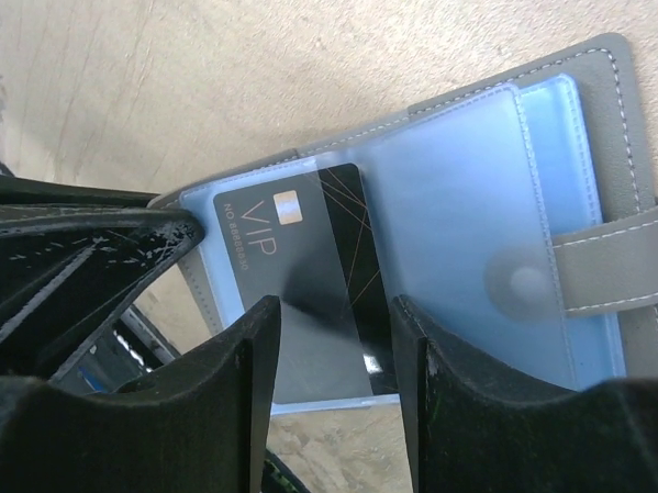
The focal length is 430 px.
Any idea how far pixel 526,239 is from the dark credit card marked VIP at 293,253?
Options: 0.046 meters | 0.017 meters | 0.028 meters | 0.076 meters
0.076 meters
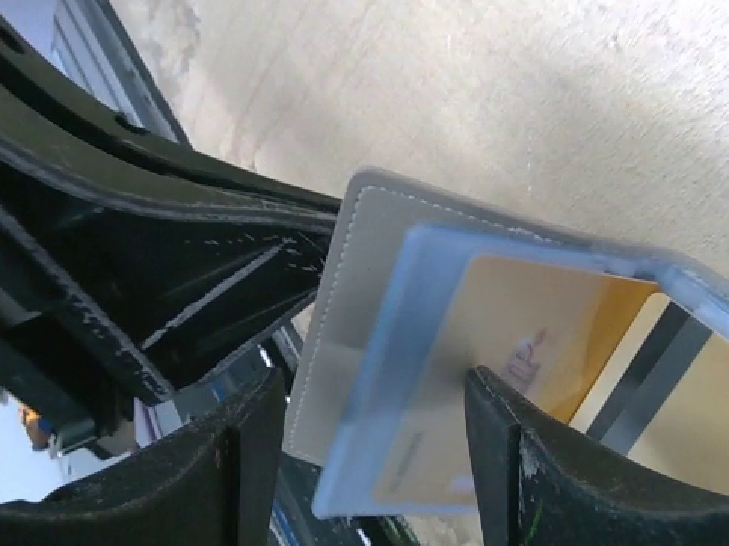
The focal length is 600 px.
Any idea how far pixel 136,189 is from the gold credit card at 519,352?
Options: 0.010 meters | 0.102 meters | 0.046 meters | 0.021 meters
0.102 meters
